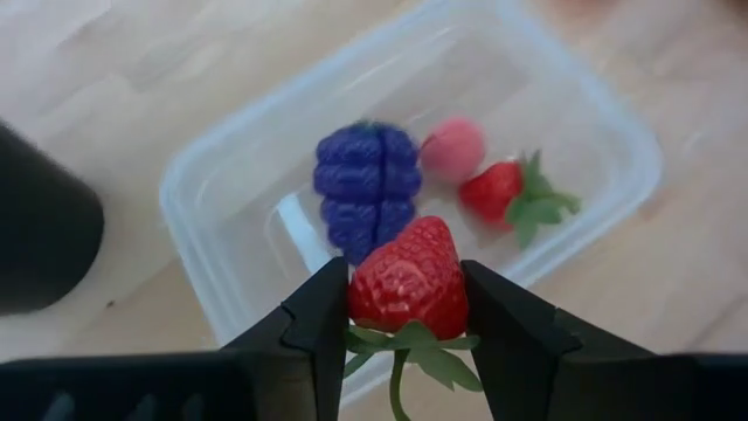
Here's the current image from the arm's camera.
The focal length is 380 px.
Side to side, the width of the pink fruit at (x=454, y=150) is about 28 millimetres.
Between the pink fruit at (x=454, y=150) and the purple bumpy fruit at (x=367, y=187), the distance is 49 millimetres.
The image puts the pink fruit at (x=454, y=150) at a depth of 175 millimetres.
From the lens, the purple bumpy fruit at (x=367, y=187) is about 153 millimetres away.
